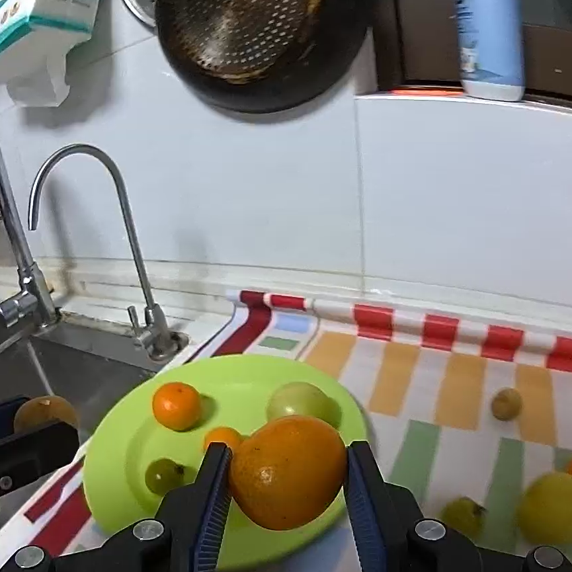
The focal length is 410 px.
Q1. To reach where the small green fruit seen at column 164, row 475 sits, must the large orange seen at column 289, row 477 move closer to the camera or farther from the camera?
(a) closer (b) farther
A1. (b)

Q2. Going by the photo, to move the yellow-green fruit seen at column 555, row 507 to where the pale green fruit seen at column 305, row 401 is, would you go right or left?
(a) left (b) right
A2. (a)

Q3. left or right: which way should the small green fruit seen at column 164, row 475 move to be centred horizontally in the shot?
(a) right (b) left
A3. (a)

Q4. Which way does the yellow-green fruit seen at column 555, row 507 need to move relative to the camera to reach the pale green fruit seen at column 305, row 401, farther or closer?
(a) farther (b) closer
A4. (a)

Q5. Does sliding the yellow-green fruit seen at column 555, row 507 across to the little brown fruit seen at column 507, row 403 bring it closer to the camera or take it farther from the camera?
(a) closer (b) farther
A5. (b)

